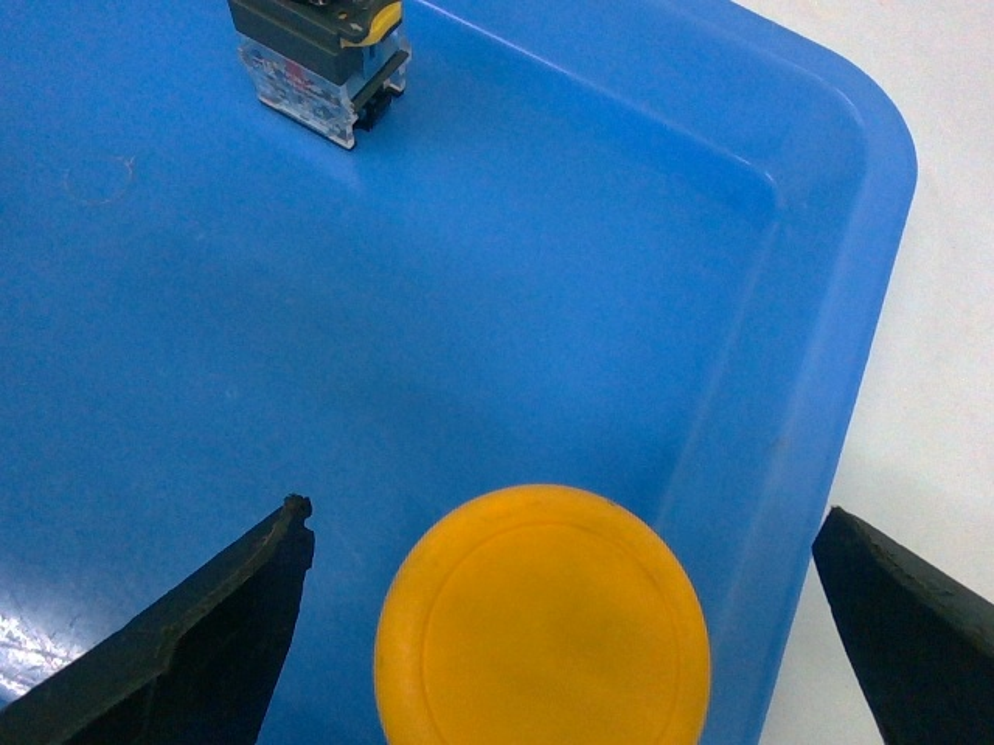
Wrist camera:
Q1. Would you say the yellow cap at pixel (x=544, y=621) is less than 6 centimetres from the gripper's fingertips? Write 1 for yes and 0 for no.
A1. 1

